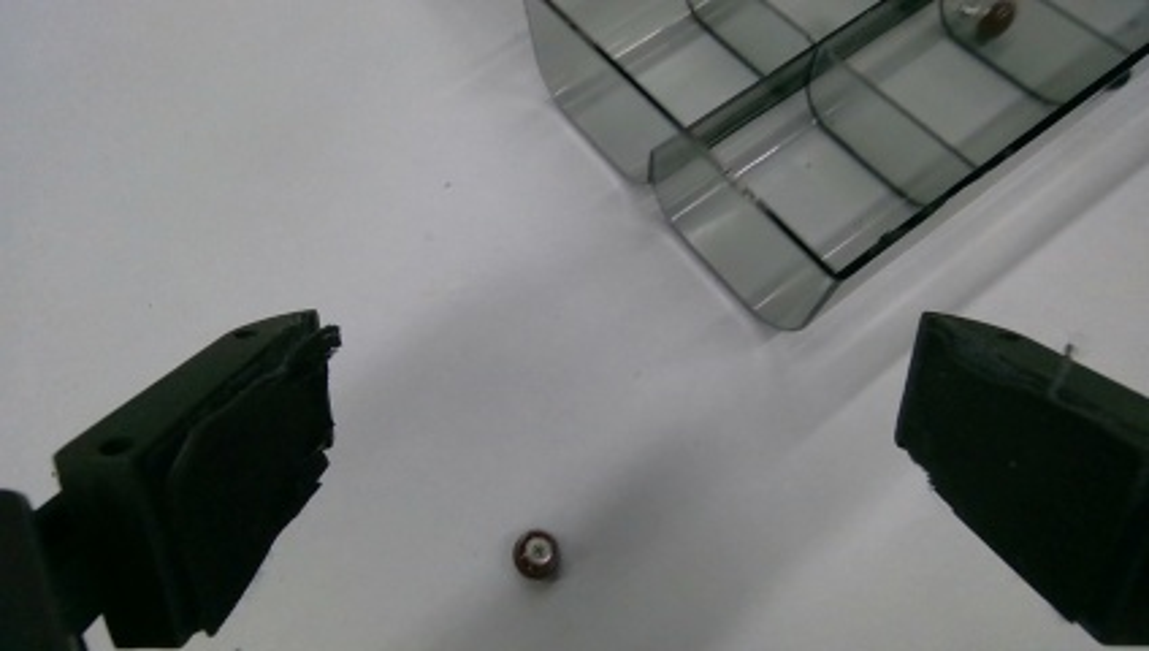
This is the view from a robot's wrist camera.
### To pick up the small brown bead, how wide is it across?
1.1 cm

### So how far away from us is the small brown bead in this picture?
14.6 cm

